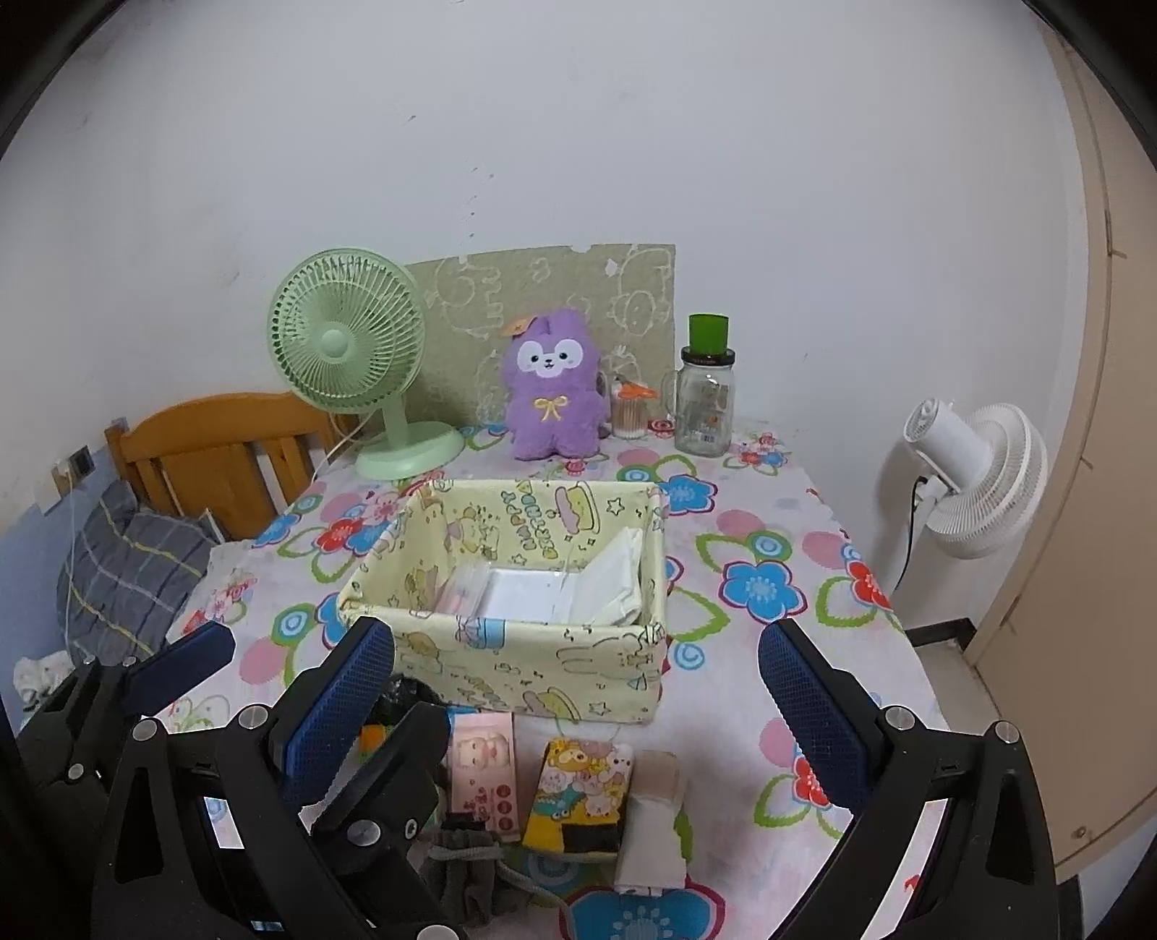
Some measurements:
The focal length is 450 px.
### Perspective aside, which is smaller, the pale yellow box at (552,670) or the cartoon packet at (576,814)?
the cartoon packet

### In image coordinates, is the desk fan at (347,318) located right or left of the plush toy?
left

### If the plush toy were pushed to the pale yellow box at (552,670), would it move closer to the viewer or farther from the viewer?
closer

### Is the plush toy thinner than 20 centimeters in width? True or false?
true

### Which way does the pale yellow box at (552,670) have to go in the picture to reach the cartoon packet? Up or down?
down

### To move the desk fan at (347,318) onto the spot where the cartoon packet at (576,814) is, which way and how far in camera left/right, up/down and forward/back? Measure in centimetres.
26.4 centimeters right / 37.7 centimeters down / 24.2 centimeters back

